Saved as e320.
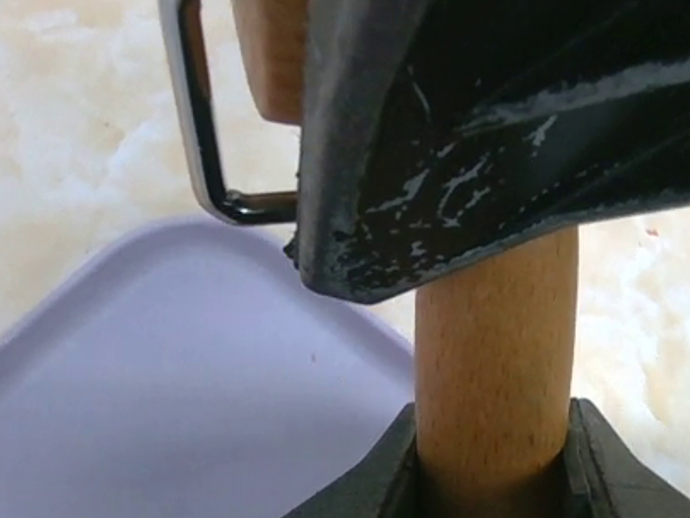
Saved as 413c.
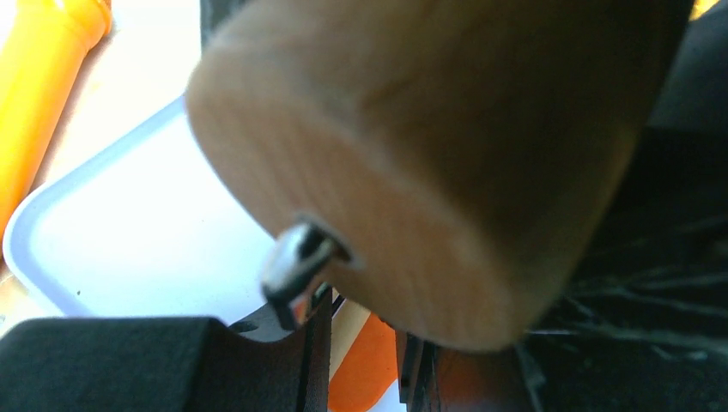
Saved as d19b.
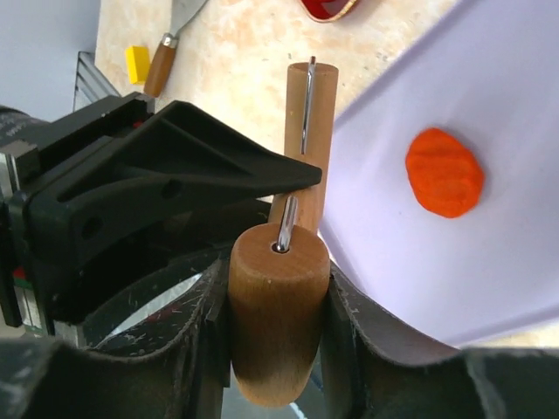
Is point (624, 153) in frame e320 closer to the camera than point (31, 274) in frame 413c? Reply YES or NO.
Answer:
YES
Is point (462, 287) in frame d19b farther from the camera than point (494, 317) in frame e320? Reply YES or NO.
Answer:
YES
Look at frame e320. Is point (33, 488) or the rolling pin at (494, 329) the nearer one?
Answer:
The rolling pin at (494, 329)
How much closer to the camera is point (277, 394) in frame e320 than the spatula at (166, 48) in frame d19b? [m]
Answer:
0.286 metres
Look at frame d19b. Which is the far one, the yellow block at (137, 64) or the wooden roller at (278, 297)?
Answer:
The yellow block
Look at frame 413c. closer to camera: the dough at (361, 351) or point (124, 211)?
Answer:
The dough at (361, 351)
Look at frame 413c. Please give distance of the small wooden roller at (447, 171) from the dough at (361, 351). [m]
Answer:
0.157 metres
